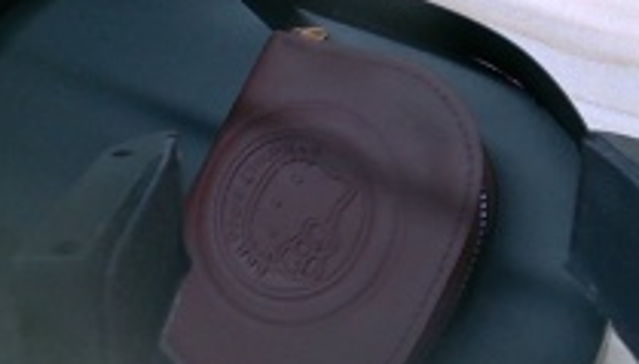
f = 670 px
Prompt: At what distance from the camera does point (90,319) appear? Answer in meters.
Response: 0.071m.

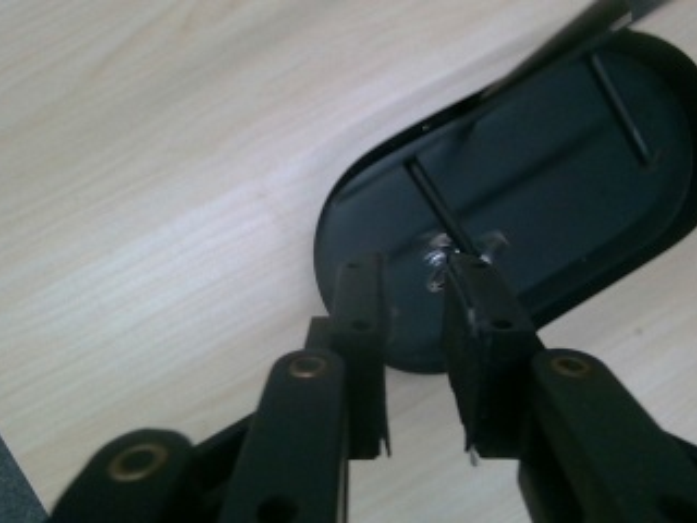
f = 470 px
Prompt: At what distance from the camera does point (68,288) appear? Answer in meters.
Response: 0.310m.

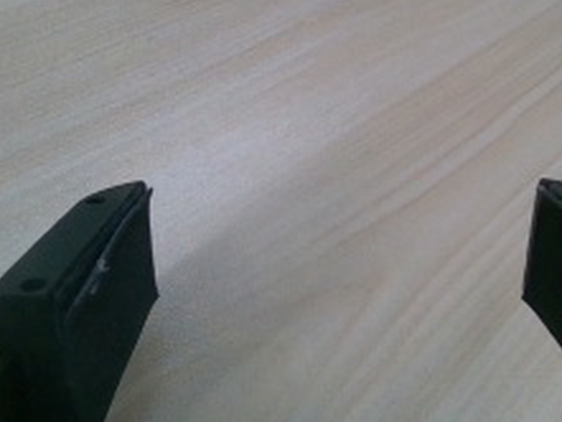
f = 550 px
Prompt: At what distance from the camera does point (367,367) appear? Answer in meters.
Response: 0.138m.

